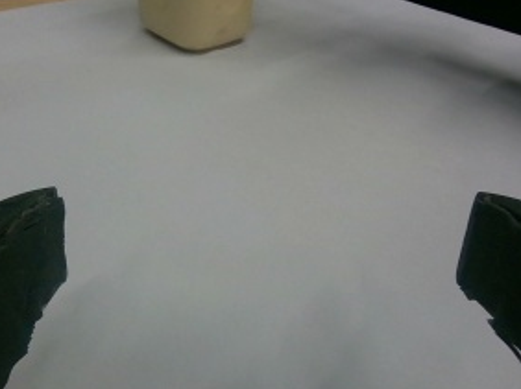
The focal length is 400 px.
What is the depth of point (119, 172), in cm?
22.0
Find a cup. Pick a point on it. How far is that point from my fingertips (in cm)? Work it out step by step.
Where the fingertips would meet: at (257, 216), depth ≈ 11.4 cm
Cup: at (198, 6), depth ≈ 31.6 cm
Ahead = object depth - fingertip depth = 31.6 - 11.4 = 20.2 cm
Right of the fingertips ≈ -2.9 cm
Down from the fingertips ≈ -15.3 cm
Distance = √(ahead² + right² + down²) = √(20.2² + (-2.9)² + (-15.3)²) = 25.5 cm
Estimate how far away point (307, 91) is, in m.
0.32
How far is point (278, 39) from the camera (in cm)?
39.2
